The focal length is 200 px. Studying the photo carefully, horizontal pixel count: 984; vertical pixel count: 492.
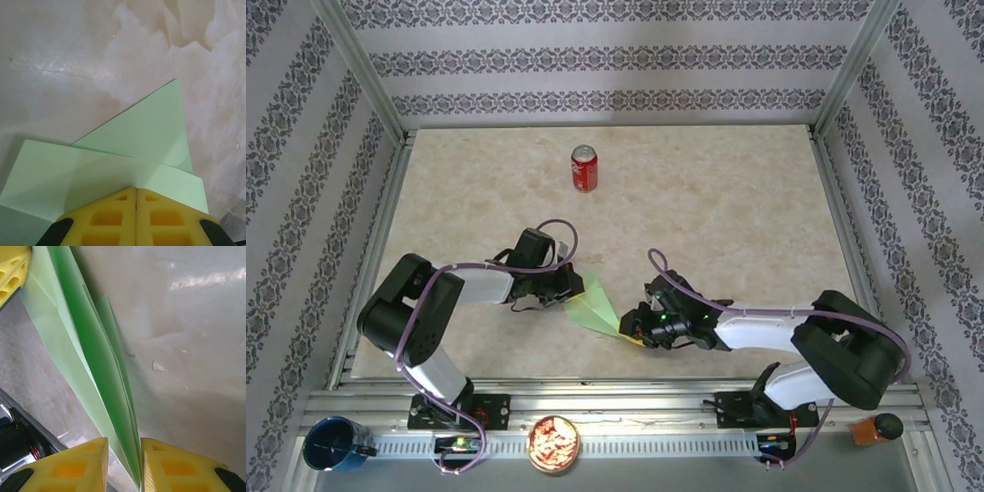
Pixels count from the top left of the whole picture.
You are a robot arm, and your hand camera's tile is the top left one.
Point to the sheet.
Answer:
[127,154]

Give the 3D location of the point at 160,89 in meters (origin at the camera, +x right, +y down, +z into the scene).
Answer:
(0.016, -0.015, 0.087)

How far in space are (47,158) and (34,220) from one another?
2.1 centimetres

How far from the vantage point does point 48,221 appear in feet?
0.224

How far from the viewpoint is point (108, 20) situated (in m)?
0.063

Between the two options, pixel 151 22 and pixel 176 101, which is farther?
pixel 176 101

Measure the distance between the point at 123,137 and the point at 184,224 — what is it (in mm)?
37

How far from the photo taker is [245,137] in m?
0.179

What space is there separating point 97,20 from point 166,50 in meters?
0.034

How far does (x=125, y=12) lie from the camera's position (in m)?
0.066

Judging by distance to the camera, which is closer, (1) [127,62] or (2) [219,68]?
(1) [127,62]

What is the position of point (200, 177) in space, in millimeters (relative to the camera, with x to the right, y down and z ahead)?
(55, 38, 138)

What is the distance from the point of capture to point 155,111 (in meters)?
0.089

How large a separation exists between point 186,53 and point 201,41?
0.013 m

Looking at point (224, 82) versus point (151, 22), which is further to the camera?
point (224, 82)

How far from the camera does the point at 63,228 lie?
0.060 meters

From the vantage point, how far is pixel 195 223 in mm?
60

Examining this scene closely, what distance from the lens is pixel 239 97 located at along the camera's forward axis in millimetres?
146
